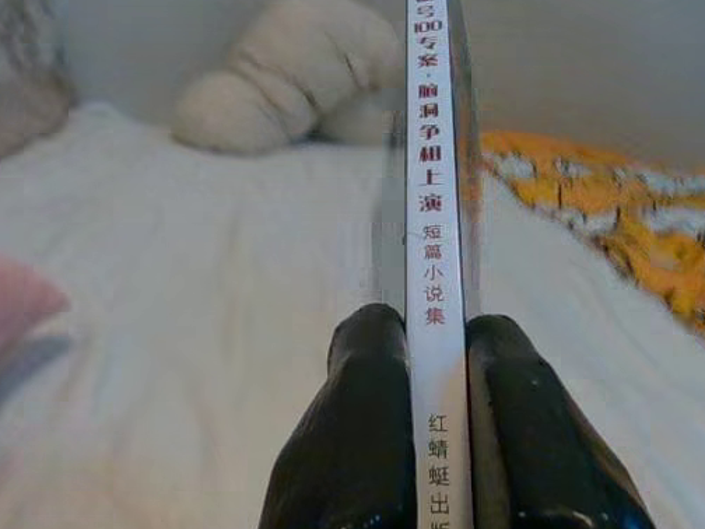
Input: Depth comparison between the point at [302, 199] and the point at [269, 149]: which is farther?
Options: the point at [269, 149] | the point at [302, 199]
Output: the point at [269, 149]
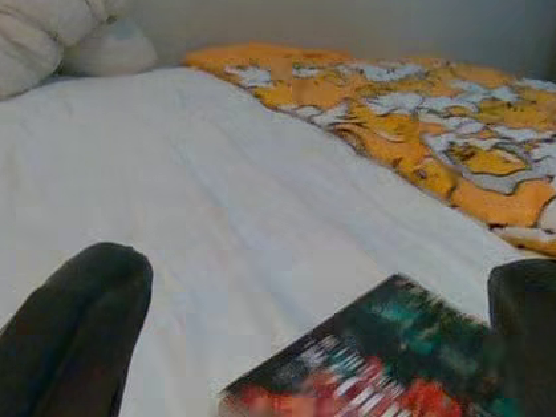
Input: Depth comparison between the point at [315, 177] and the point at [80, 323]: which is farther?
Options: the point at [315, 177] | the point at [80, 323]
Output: the point at [315, 177]
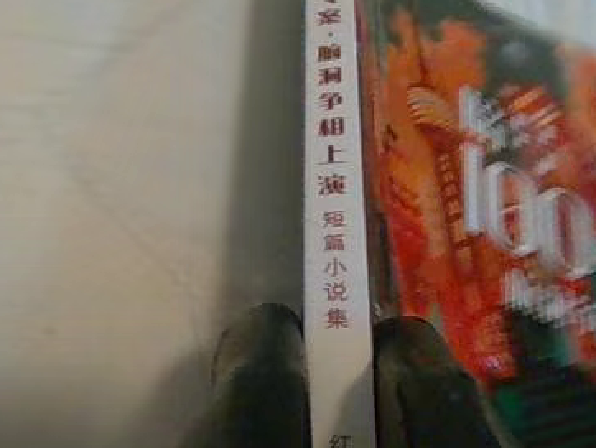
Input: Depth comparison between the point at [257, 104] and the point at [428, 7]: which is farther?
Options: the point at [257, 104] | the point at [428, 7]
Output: the point at [428, 7]
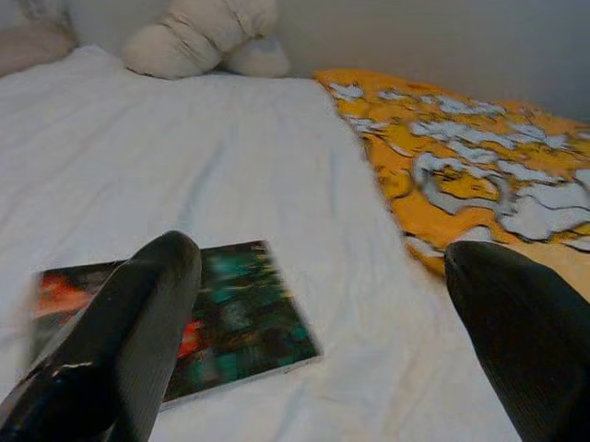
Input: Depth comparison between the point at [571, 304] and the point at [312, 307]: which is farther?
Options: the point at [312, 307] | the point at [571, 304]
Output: the point at [312, 307]
